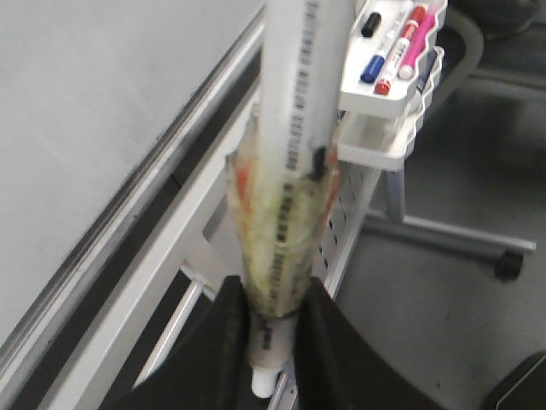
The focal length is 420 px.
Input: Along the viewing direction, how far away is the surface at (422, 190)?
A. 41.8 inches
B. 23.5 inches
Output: A
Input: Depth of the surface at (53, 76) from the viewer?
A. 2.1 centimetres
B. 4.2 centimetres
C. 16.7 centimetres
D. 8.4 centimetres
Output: C
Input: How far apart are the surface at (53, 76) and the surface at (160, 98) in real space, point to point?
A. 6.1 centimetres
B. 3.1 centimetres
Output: A
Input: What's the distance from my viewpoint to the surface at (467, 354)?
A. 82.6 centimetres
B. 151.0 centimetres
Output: A
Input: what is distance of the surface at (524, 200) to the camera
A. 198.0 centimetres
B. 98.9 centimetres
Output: B
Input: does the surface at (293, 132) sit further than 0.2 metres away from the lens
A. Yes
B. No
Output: B
